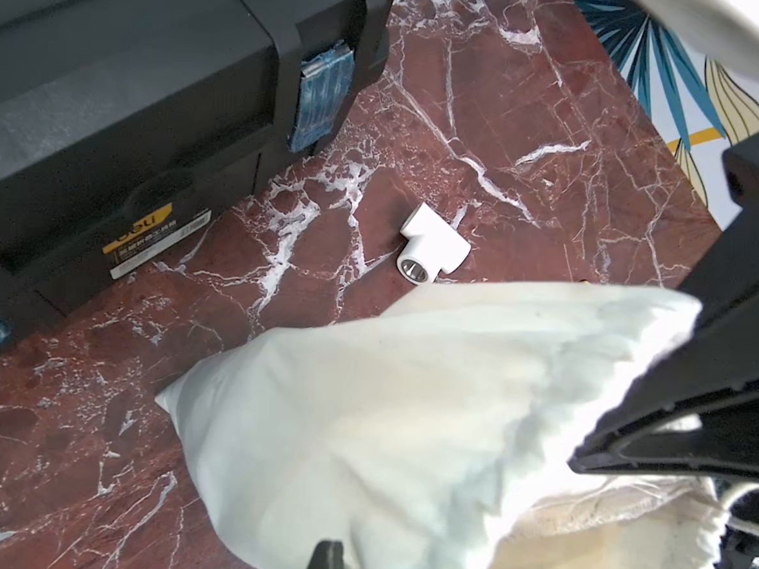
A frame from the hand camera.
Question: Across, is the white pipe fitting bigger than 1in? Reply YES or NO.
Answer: YES

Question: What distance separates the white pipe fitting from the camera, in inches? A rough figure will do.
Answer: Roughly 16in

